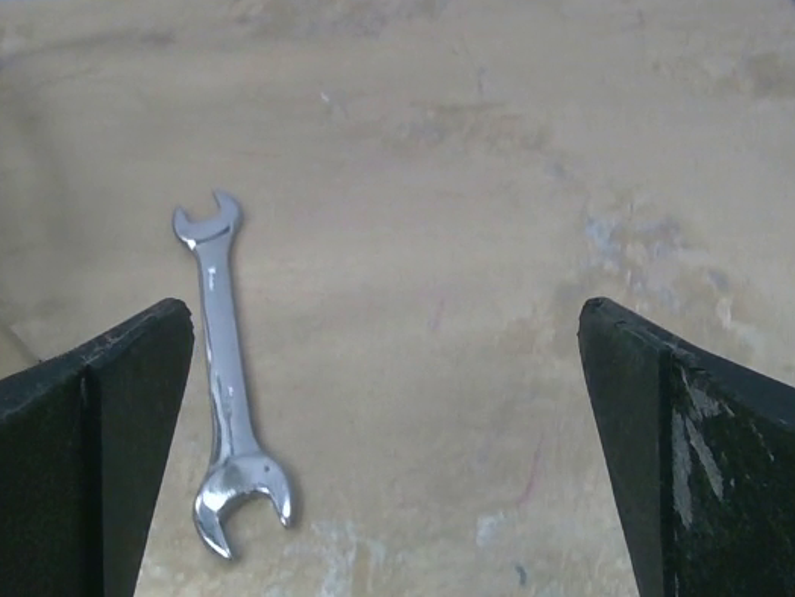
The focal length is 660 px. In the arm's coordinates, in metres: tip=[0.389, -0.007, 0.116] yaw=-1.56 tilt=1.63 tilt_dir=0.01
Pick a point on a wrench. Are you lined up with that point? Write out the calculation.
Wrench: at (243, 476)
Going straight down, the gripper lands at: (418, 495)
Offset right in the image: about -0.063 m
Offset up in the image: about 0.008 m
Image right, in the arm's axes = (cos(yaw), sin(yaw)) = (cos(-1.56), sin(-1.56)) = (0.011, -1.000)
Image up, in the arm's axes = (-sin(yaw), cos(yaw)) = (1.000, 0.011)
Move = offset right * image right + offset up * image up = -0.063 * (0.011, -1.000) + 0.008 * (1.000, 0.011) = (0.007, 0.063) m
New position = tip + move = (0.389, -0.007) + (0.007, 0.063) = (0.396, 0.056) m
Distance to move = sqrt(0.007^2 + 0.063^2) = 0.063 m
Lined up (within 0.02 m)? 0.063 >= 0.02, so no
